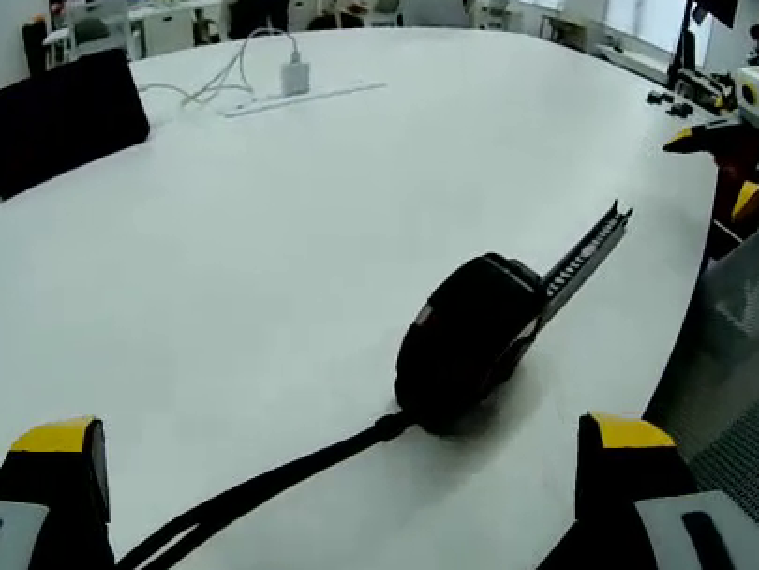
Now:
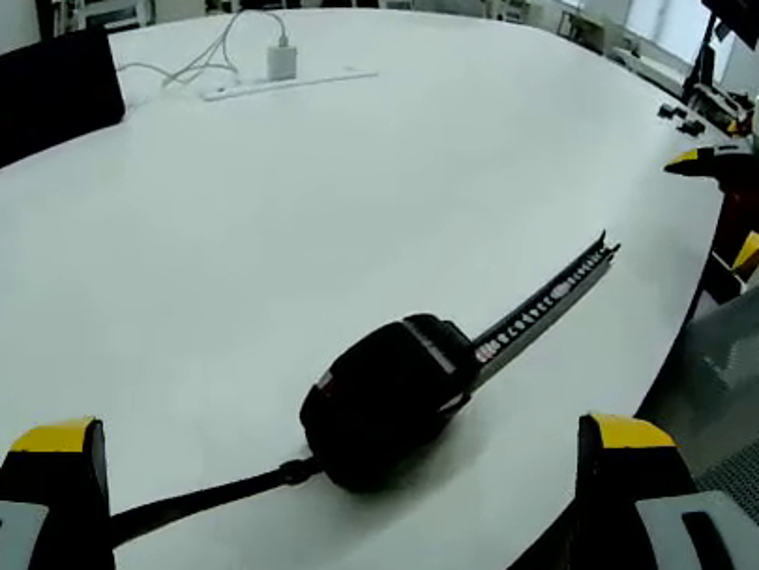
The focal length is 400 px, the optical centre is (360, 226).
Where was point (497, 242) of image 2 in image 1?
[524, 218]
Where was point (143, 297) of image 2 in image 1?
[203, 289]
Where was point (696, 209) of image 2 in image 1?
[694, 182]
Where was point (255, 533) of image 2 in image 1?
[355, 496]
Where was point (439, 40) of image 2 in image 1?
[433, 51]
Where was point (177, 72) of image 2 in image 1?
[195, 92]
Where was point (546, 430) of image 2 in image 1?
[600, 369]
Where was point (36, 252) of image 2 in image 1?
[80, 260]
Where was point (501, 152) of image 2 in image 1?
[511, 144]
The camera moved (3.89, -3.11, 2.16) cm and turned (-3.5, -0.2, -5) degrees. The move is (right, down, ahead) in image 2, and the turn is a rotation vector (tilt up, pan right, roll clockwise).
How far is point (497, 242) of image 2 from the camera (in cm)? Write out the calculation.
Same point in image 1: (524, 218)
Lens distortion: too large to triangulate
Depth ≈ 34.2 cm
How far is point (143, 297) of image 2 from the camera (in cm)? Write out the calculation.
Same point in image 1: (203, 289)
Lens distortion: too large to triangulate
Depth ≈ 25.0 cm
